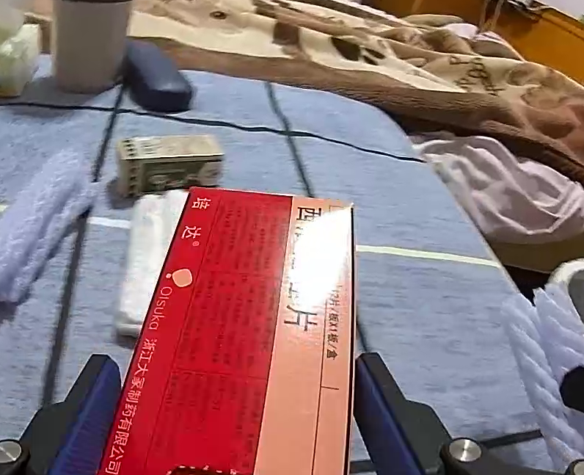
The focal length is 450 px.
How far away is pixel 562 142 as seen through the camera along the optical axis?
2.854 ft

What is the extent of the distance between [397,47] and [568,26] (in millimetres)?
1039

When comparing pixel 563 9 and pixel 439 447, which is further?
pixel 563 9

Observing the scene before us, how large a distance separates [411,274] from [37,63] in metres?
0.42

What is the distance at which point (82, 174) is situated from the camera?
25.4cm

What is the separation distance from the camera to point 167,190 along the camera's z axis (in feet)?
0.97

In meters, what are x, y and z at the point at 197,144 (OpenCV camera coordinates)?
(-0.064, -0.065, 0.303)

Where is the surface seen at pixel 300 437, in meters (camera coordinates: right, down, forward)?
(0.003, 0.046, 0.098)

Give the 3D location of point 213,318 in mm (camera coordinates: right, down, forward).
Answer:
(-21, 22, 119)

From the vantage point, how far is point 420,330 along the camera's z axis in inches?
10.57

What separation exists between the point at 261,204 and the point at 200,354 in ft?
0.19

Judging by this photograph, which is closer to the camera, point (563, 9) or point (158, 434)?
point (158, 434)

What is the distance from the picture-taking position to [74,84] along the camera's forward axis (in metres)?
0.39

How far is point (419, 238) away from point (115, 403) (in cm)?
28.8

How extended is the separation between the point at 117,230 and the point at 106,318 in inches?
2.68

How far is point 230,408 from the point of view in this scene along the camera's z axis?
10.2 centimetres

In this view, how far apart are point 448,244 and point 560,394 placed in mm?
199

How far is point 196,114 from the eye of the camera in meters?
0.40

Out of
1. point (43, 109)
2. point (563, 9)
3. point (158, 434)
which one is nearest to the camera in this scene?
point (158, 434)

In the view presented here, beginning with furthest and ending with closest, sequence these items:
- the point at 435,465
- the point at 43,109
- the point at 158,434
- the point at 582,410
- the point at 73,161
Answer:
1. the point at 43,109
2. the point at 73,161
3. the point at 582,410
4. the point at 158,434
5. the point at 435,465

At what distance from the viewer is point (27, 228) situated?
0.20 meters

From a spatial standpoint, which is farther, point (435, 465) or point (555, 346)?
point (555, 346)

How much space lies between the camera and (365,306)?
10.67 inches
